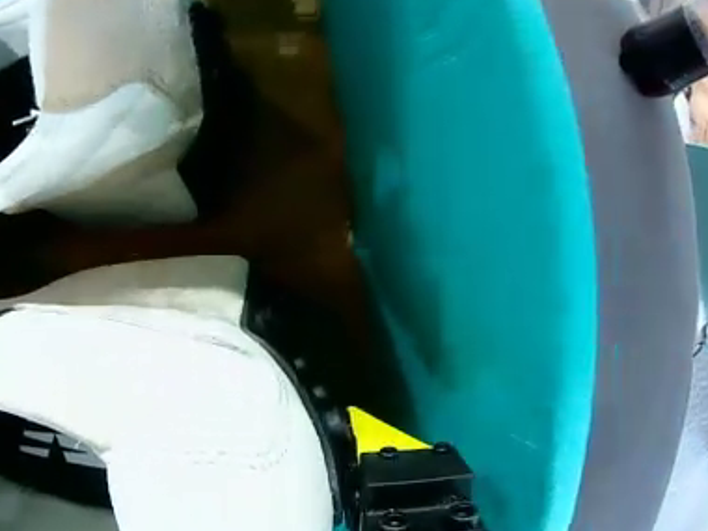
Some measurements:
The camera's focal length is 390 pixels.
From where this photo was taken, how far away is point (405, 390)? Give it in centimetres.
14.0

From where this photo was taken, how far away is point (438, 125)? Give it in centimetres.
8.8

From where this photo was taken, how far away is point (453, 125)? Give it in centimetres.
8.2

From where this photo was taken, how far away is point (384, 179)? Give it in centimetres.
13.4

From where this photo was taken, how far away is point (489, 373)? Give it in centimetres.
8.2

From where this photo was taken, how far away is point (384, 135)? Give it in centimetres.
12.6

